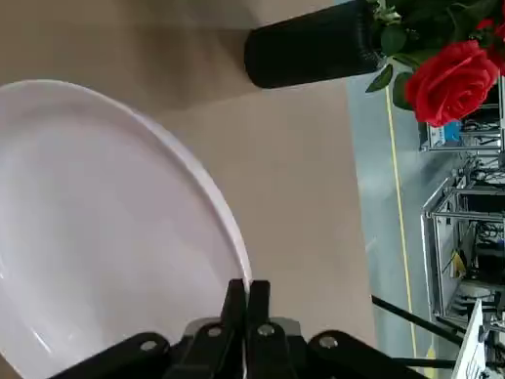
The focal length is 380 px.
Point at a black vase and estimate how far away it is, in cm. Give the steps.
Pixel: (324, 44)
Edge pixels: (304, 15), (316, 80)
Size in pixels = √((316 − 304)² + (80 − 15)²) = 66 px
Actual size ≈ 8.9 cm
Depth = focal length × actual size / size in pixels = 380 × 8.9 / 66 = 51.2 cm
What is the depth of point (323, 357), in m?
0.097
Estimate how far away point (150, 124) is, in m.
0.144
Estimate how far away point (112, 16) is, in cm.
40.5
